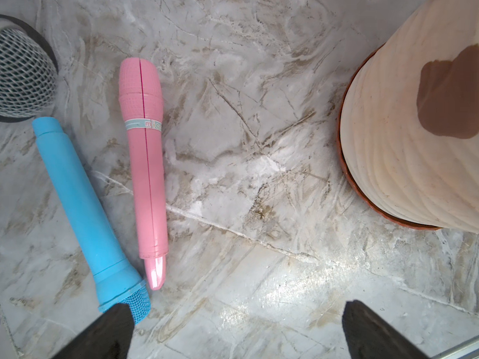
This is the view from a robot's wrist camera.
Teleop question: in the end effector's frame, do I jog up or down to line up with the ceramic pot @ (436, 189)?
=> Up.
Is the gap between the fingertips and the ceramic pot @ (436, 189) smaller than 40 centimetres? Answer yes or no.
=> yes
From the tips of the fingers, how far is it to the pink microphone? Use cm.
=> 18.7 centimetres.
